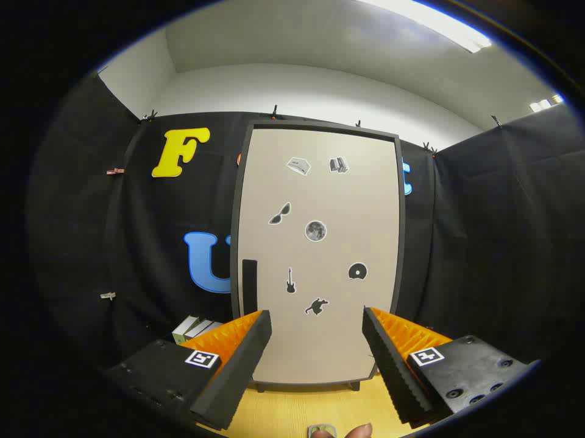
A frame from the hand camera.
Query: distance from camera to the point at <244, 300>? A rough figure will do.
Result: 38 centimeters
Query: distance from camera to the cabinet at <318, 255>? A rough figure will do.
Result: 40 centimeters
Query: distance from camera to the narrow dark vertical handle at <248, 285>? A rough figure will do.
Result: 37 centimeters
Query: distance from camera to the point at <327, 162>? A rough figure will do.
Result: 42 centimeters
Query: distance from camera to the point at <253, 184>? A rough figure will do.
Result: 42 centimeters
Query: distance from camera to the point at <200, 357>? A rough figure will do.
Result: 6 centimeters
